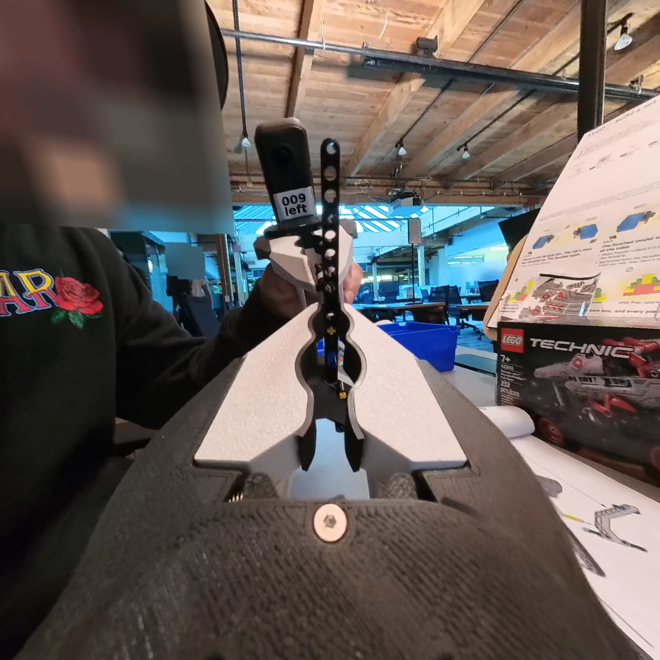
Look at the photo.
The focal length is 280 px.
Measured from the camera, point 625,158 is 0.443 m away.
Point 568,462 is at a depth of 0.282 m.
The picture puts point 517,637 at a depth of 0.038 m.
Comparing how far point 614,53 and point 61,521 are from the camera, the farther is point 614,53.
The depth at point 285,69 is 3.041 m.
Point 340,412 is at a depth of 0.180 m.
